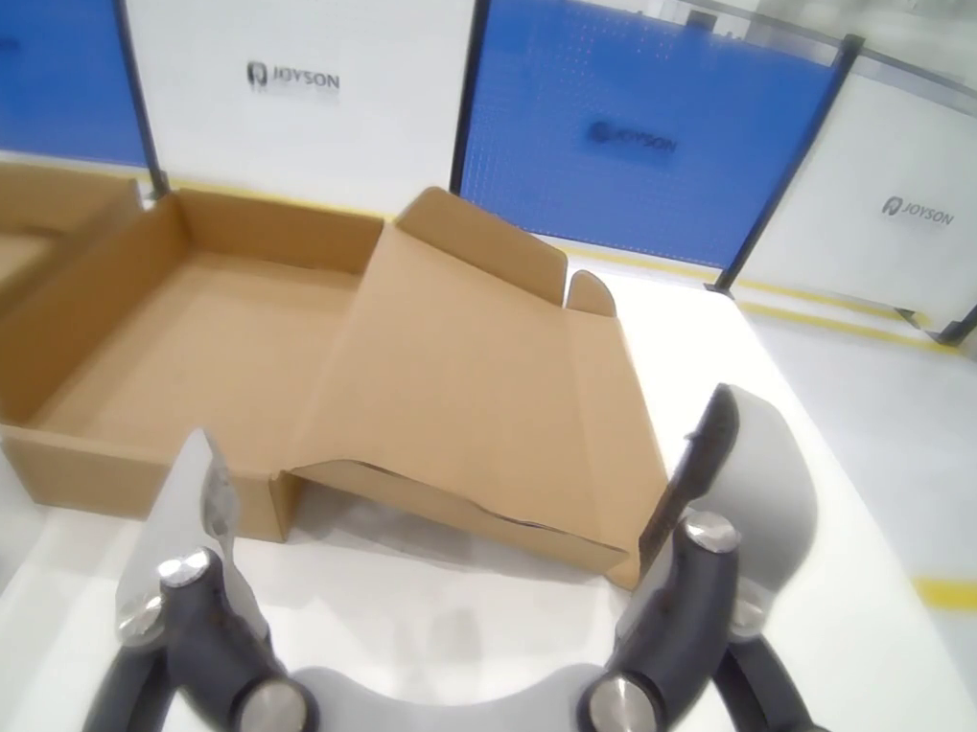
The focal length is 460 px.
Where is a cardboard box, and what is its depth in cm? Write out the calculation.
Pixel: (422, 365)
Endpoints: (7, 317), (644, 403)
Apparent size = √((644 - 7)² + (403 - 317)²) = 643 px
Actual size ≈ 49.2 cm
Distance from the camera = focal length · actual size / apparent size = 460 · 49.2 / 643 = 35.2 cm
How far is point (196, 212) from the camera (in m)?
0.46
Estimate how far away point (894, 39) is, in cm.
170.7
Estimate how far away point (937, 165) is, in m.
2.01
